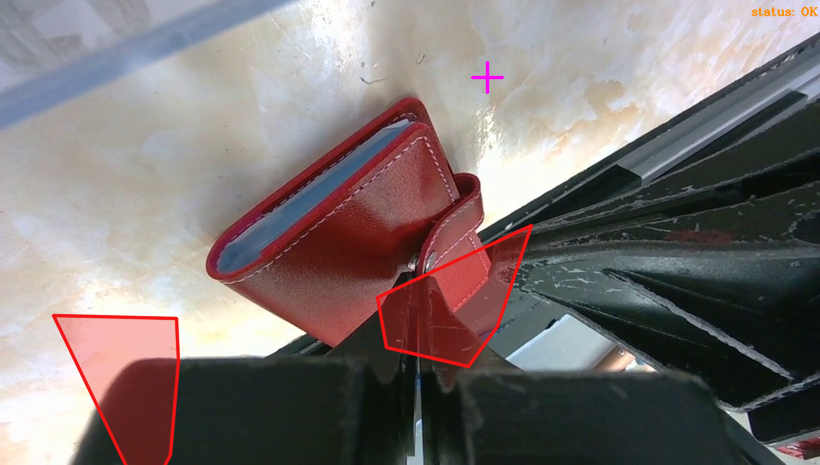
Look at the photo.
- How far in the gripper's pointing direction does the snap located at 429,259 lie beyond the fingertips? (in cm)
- 0.5cm.
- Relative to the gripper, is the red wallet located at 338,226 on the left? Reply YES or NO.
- YES.
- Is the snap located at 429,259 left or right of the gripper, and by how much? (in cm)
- Right: 0.4cm.
